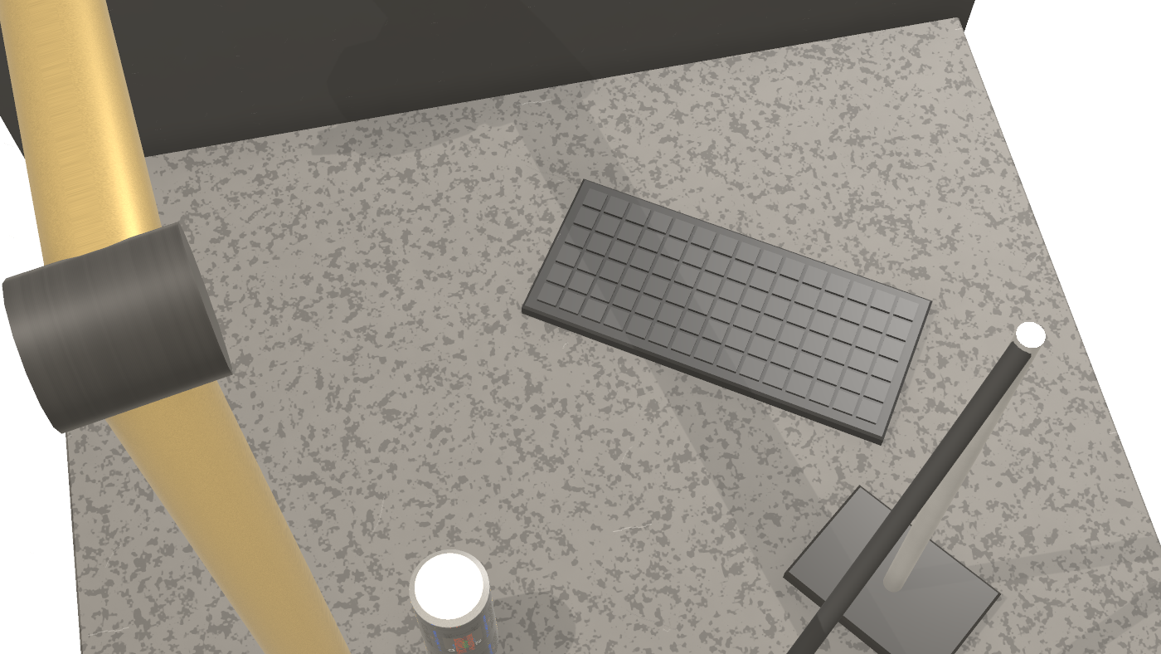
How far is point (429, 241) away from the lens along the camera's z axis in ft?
4.37

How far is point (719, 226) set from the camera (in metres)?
1.32

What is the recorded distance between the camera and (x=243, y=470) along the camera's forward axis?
62.2 centimetres

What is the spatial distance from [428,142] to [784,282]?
0.33 meters

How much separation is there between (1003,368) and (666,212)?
531 millimetres

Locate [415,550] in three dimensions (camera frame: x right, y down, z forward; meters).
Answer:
(-0.124, 0.167, 1.214)

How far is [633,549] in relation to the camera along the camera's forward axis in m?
1.21

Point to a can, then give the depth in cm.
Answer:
(454, 604), 105.7 cm

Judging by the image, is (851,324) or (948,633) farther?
(851,324)

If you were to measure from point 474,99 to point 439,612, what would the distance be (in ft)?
1.67

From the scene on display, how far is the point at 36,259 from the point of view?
91.19 inches

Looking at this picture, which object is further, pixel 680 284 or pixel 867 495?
pixel 680 284

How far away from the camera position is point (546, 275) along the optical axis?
51.27 inches

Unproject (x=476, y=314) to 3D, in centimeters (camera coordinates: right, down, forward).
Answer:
(-8.4, -1.0, 130.2)

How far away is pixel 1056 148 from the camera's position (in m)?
2.40

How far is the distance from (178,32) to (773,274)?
1.640 feet

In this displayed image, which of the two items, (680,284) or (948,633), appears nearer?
(948,633)

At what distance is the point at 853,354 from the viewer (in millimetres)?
1267
